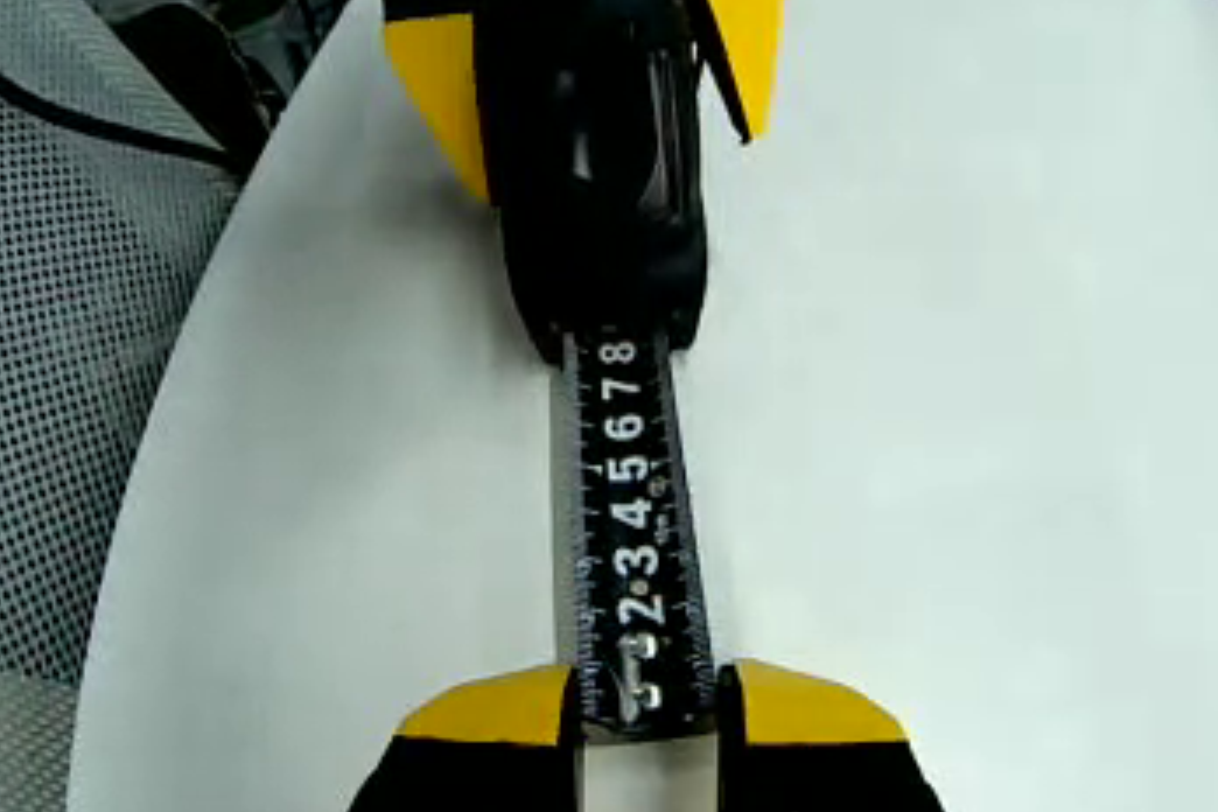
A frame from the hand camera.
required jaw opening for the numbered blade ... 1in
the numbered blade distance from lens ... 5in
